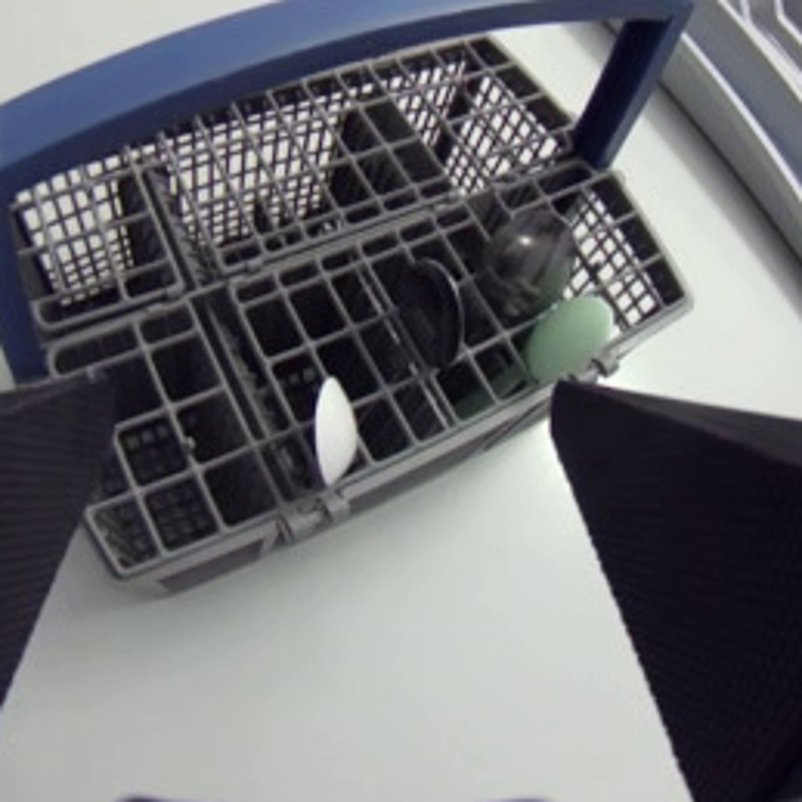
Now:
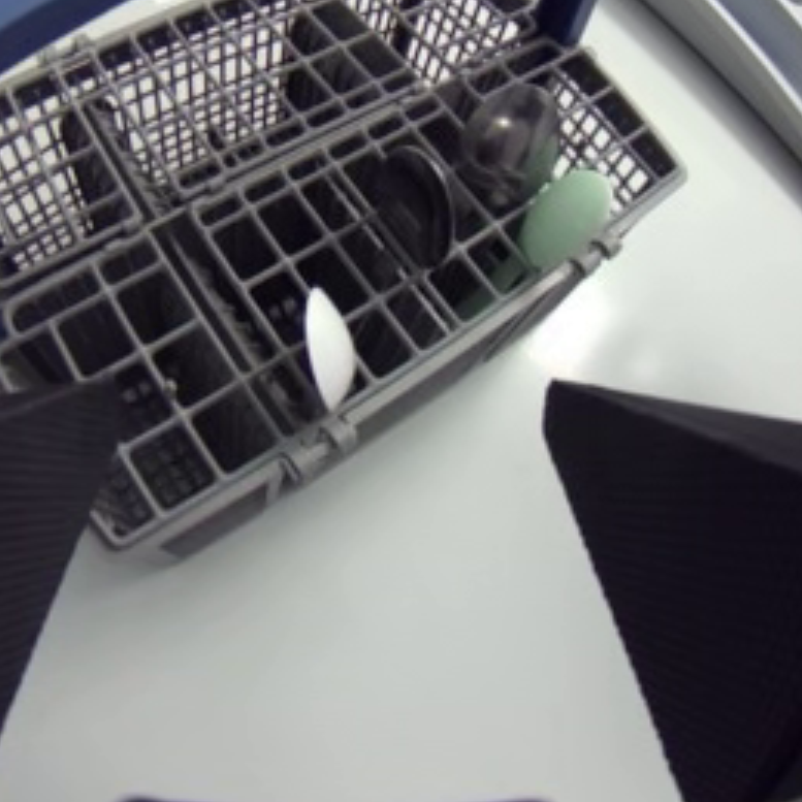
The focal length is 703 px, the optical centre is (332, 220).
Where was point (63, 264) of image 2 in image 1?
[107, 318]
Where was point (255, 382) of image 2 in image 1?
[265, 449]
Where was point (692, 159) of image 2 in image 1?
[704, 284]
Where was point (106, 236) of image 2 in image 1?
[149, 299]
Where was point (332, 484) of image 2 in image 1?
[324, 546]
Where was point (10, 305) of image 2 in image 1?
[55, 347]
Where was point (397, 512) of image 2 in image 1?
[381, 580]
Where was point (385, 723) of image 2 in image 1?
[339, 772]
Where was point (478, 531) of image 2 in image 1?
[454, 608]
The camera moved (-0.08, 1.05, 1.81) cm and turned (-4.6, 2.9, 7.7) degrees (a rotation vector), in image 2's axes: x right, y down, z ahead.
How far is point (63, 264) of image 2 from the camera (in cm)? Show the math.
Match in image 1: (107, 318)
Lens distortion: too large to triangulate
Depth by eye ≈ 17.6 cm
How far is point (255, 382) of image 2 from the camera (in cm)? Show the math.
Match in image 1: (265, 449)
Lens distortion: too large to triangulate
Depth by eye ≈ 17.0 cm
